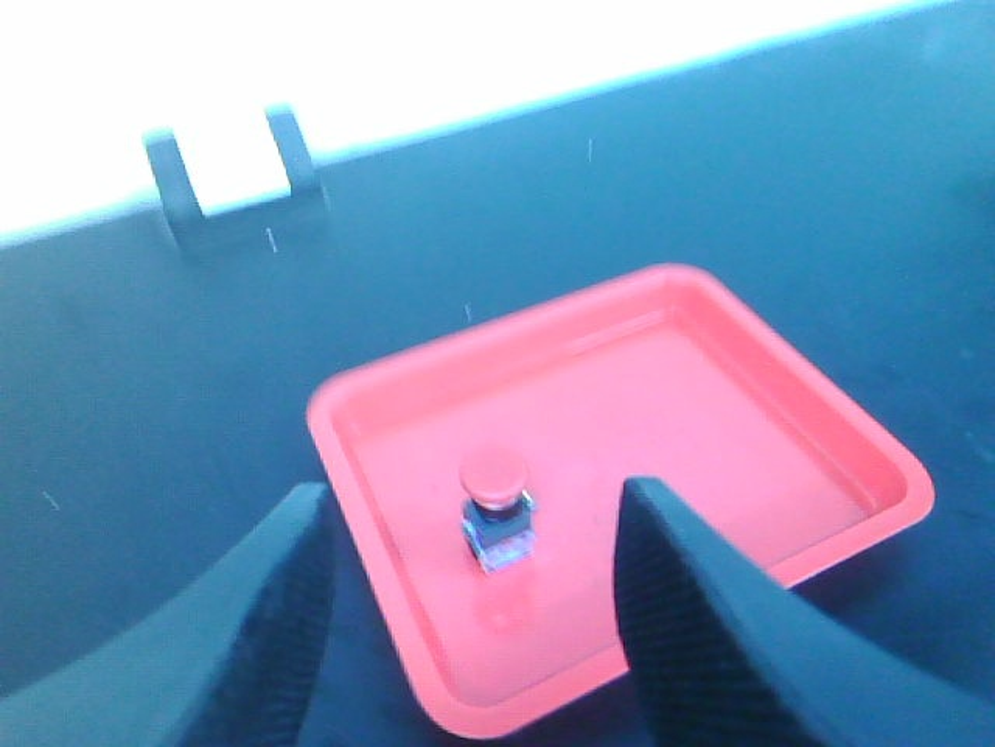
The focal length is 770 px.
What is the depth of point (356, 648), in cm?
43.0
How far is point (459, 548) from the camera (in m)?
0.470
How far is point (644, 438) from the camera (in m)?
0.528
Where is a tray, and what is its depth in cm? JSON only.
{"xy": [647, 372], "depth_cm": 57.7}
